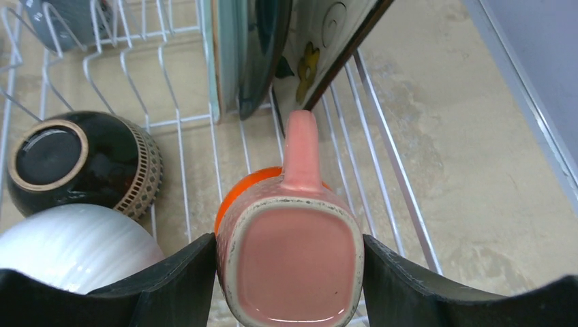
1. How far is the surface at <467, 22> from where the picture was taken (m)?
I'd estimate 0.354 metres.
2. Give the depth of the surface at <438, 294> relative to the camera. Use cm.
6.8 centimetres.
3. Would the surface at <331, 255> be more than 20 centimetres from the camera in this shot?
Nope
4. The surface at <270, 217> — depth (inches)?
4.0 inches or so.
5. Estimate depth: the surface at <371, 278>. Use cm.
Around 11.6 centimetres.
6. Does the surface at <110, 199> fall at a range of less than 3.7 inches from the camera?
Nope
